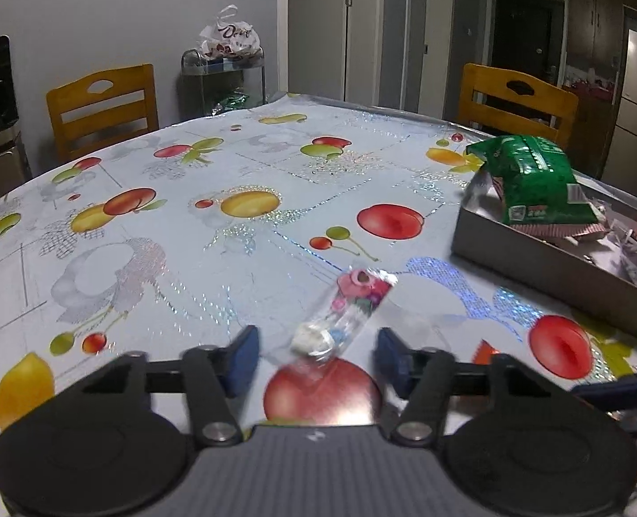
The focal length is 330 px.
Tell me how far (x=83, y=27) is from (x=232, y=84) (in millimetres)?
745

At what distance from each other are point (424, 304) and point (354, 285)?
0.05 meters

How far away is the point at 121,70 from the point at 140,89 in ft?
0.36

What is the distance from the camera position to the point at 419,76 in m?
2.87

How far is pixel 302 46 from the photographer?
2.30 meters

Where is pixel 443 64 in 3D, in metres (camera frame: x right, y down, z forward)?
(1.268, -1.948, 2.738)

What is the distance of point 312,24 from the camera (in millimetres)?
2138

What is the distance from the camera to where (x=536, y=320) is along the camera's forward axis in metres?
0.18

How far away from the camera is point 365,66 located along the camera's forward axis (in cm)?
212.0

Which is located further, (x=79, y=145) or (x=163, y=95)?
(x=163, y=95)

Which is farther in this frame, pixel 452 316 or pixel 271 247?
pixel 271 247

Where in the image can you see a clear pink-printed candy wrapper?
(345, 314)

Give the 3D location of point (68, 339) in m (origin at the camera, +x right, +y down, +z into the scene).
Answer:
(-0.159, 0.052, 0.161)

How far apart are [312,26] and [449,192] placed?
100.11 inches

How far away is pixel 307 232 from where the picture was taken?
0.26 m

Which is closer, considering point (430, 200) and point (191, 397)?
point (191, 397)

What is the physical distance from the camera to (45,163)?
3.056 feet

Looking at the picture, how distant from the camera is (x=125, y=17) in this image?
884 mm
